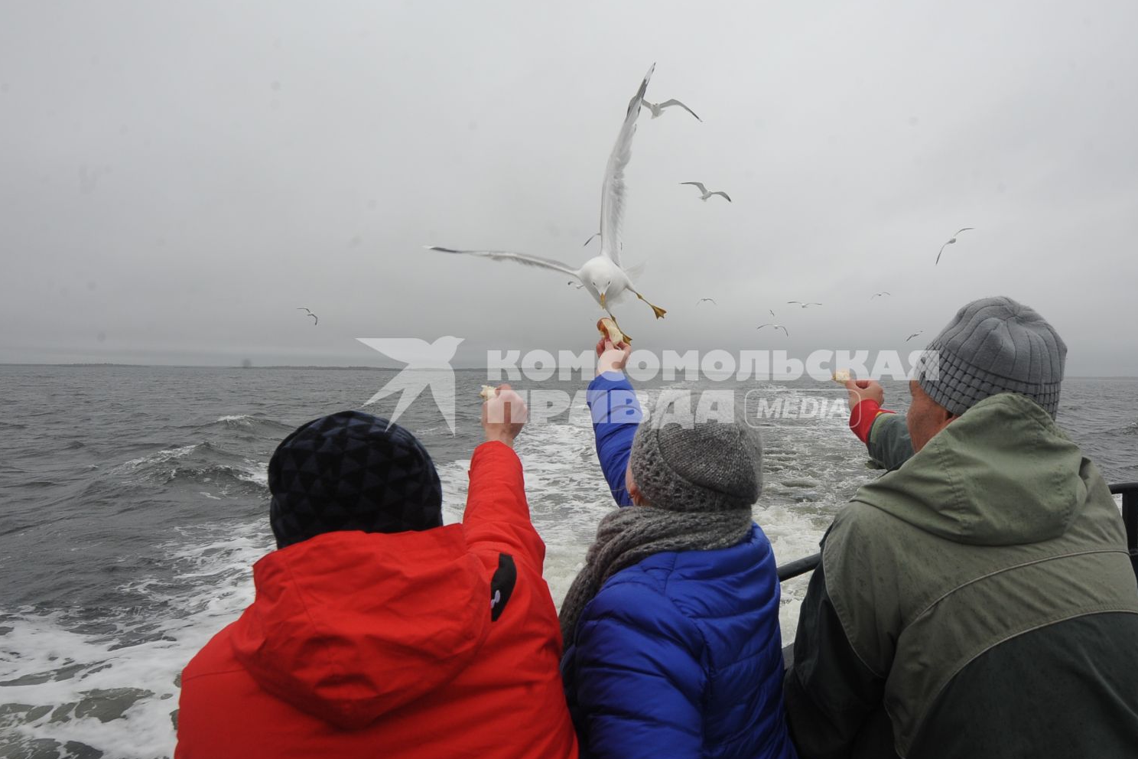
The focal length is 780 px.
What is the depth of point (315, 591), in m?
0.95
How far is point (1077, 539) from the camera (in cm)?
108.5
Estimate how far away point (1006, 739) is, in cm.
105.0
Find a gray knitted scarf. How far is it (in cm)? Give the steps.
Location: (645, 543)
Edge pixels: (559, 607), (750, 508)
Size in the image = sqrt((750 - 559)^2 + (607 - 508)^2) = 215 px
Real size ≈ 34.5 cm
Depth = focal length * real size / size in the image = 780 * 34.5 / 215 = 125.2 cm
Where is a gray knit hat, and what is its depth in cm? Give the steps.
Location: (994, 356)
Edge pixels: (916, 366), (1066, 347)
Size in the image = sqrt((1066 - 916)^2 + (366 - 347)^2) = 151 px
Real size ≈ 25.7 cm
Depth = focal length * real size / size in the image = 780 * 25.7 / 151 = 132.8 cm
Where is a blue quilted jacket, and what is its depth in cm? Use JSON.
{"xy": [687, 706], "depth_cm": 113.7}
